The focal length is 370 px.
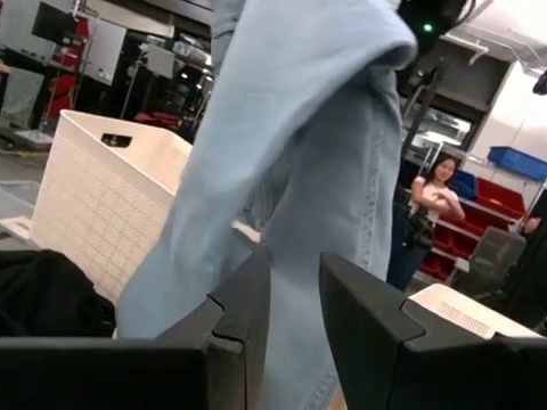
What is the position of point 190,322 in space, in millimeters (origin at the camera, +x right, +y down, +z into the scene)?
(-15, 21, 64)

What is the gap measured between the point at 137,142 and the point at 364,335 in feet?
2.378

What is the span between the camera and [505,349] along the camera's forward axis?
0.120 ft

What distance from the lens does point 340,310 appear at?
0.085 metres

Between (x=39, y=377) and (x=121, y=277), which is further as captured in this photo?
(x=121, y=277)

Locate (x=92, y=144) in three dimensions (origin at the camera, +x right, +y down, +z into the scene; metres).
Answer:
(-0.261, -0.088, 0.522)

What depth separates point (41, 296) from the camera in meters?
0.422

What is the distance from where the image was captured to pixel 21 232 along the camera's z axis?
96.95 inches

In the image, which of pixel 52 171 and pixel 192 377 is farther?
pixel 52 171

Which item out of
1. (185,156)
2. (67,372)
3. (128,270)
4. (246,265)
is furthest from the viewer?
(185,156)

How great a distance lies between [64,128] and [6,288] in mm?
250

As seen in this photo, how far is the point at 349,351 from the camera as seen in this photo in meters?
0.080

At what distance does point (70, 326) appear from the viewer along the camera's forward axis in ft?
1.363

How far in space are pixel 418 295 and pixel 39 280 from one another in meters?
0.532

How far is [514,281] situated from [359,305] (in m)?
0.798

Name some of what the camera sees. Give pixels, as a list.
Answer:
- person (433,216)

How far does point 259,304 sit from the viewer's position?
7.5 cm

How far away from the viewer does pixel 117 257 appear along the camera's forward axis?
0.535 meters
